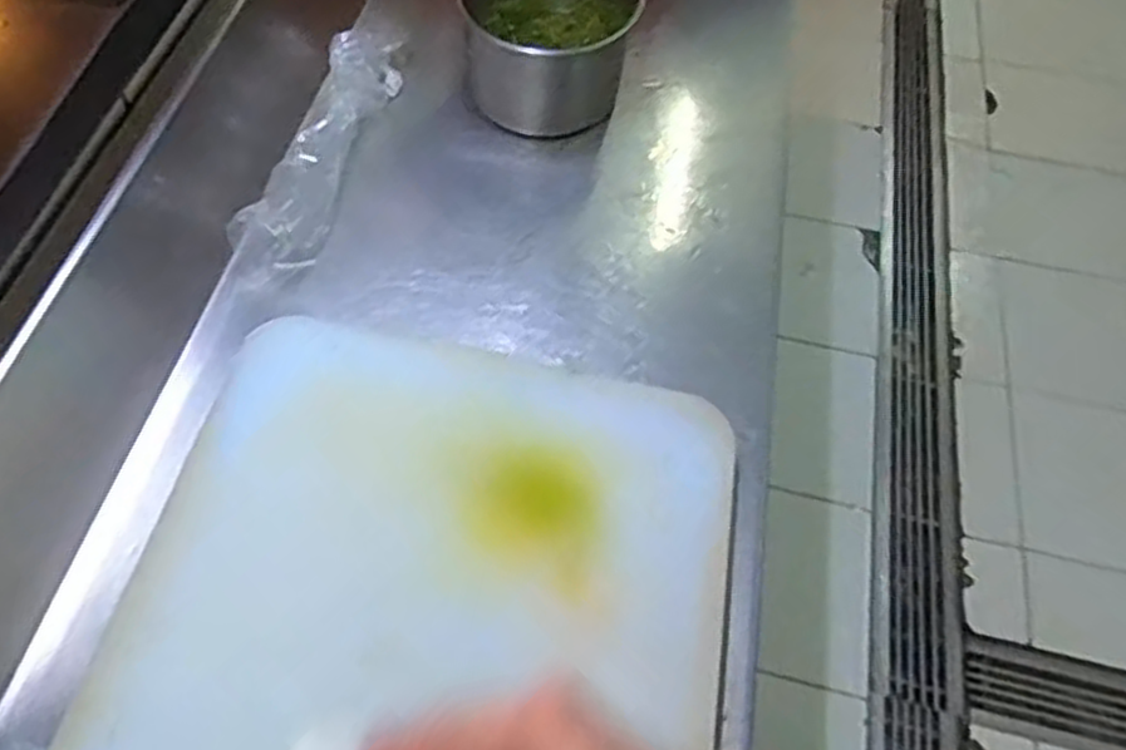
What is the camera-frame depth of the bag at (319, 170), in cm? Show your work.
Edge pixels: (391, 29), (249, 283)
True span parallel to the image plane ~ 25.0 cm
Span in the image = sqrt((391 - 249)**2 + (283 - 29)**2) = 291 px
Focal length ~ 910 px
Depth = focal length * true span / span in the image = 910 * 25.0 / 291 = 78.2 cm
